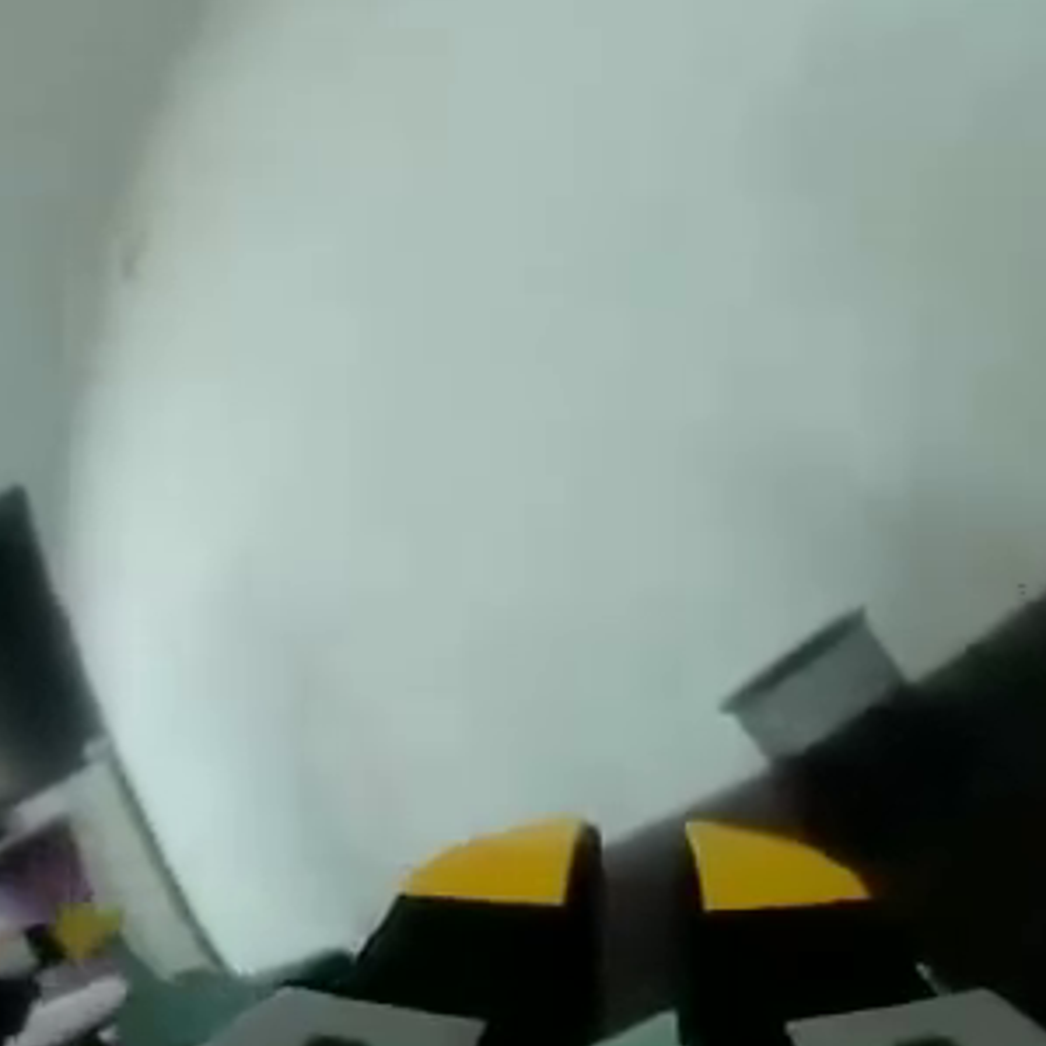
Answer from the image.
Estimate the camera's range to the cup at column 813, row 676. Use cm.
Looks like 32.5 cm.

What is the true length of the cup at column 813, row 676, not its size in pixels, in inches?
About 3.1 in.

